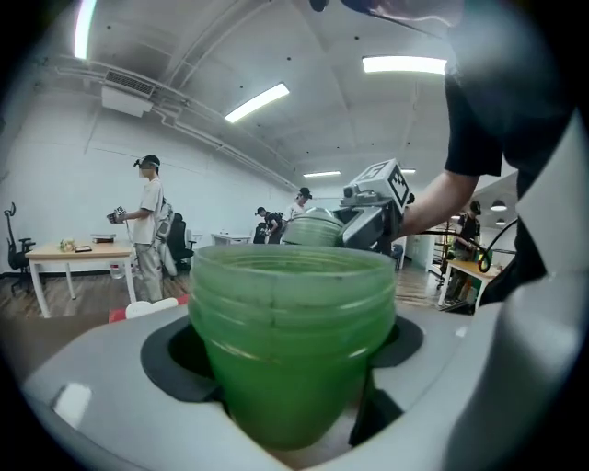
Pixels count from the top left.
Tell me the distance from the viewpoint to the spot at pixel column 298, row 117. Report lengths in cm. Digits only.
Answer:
273.7
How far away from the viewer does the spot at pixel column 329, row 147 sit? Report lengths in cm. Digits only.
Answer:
394.9
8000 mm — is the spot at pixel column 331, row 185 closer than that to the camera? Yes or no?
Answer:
yes
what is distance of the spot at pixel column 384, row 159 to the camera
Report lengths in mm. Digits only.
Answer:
3890
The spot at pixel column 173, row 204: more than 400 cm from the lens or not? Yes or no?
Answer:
no
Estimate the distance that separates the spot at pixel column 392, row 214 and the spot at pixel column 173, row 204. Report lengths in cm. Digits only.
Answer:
337.2
